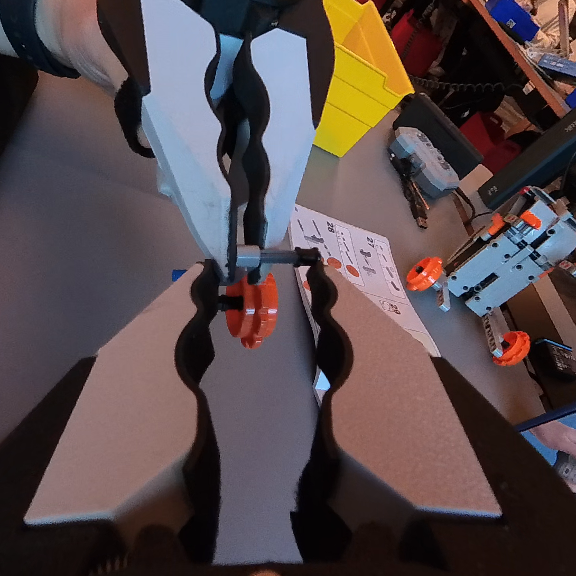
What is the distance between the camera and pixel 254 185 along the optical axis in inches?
6.10

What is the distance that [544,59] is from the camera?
2.14 meters

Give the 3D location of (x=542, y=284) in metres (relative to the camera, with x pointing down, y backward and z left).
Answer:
(-0.004, -0.622, -0.361)

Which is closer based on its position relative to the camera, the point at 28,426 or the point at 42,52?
the point at 28,426

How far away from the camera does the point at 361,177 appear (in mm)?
498

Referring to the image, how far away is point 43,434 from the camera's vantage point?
0.07 meters

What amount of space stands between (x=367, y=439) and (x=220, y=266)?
80mm

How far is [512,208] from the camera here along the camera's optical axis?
1.335ft

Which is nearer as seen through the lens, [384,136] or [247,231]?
[247,231]

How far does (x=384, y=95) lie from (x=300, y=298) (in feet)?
0.77

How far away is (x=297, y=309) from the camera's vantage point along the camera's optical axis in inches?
12.51

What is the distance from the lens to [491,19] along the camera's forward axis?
2398 millimetres

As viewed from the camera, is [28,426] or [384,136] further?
[384,136]

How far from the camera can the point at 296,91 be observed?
163 mm

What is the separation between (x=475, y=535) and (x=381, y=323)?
51 mm

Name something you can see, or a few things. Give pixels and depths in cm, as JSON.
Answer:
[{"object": "beam", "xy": [249, 255], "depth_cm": 13.8}, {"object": "orange wheel", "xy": [251, 311], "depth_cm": 14.1}, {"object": "axle", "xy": [286, 257], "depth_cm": 14.3}]

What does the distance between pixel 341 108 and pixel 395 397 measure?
0.41 meters

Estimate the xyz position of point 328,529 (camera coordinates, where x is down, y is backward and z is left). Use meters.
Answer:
(0.133, -0.230, -0.022)
